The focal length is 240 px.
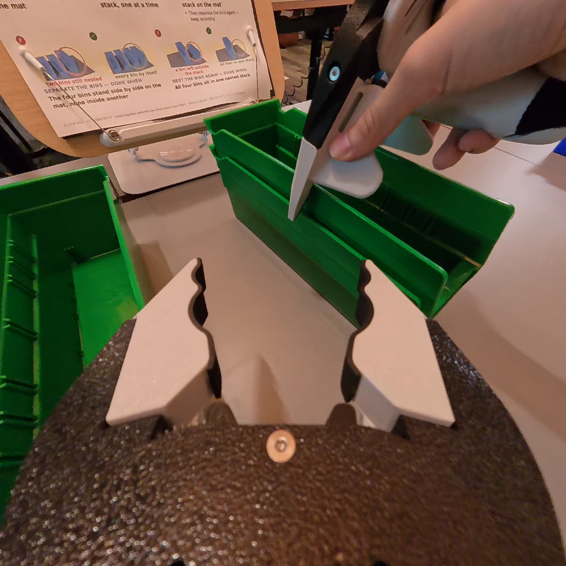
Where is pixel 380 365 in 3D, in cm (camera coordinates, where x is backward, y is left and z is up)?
(-7.2, -2.9, -2.5)

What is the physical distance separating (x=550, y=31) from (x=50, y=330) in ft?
1.147

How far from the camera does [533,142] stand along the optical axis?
15.8cm

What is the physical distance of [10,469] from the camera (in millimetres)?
132

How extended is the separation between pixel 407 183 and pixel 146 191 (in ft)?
1.246

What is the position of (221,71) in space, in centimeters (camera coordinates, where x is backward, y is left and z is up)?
(-32.1, 8.3, 28.6)

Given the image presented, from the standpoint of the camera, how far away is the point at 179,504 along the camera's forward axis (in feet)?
0.138

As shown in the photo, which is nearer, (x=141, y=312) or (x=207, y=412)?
(x=207, y=412)

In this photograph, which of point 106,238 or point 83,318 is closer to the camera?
point 83,318

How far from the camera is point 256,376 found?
0.753 ft

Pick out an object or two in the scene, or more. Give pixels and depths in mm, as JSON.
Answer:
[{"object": "single green bin", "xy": [61, 275], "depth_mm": 267}, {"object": "wooden board", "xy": [266, 49], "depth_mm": 347}]

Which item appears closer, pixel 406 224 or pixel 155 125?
pixel 406 224

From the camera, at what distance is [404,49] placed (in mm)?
130

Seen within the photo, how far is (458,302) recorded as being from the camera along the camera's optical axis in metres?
0.283

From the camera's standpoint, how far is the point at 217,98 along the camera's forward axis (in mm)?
324

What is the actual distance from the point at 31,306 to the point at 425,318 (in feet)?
0.971

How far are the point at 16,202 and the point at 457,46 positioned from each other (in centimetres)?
35.8

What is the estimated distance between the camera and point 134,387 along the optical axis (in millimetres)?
65
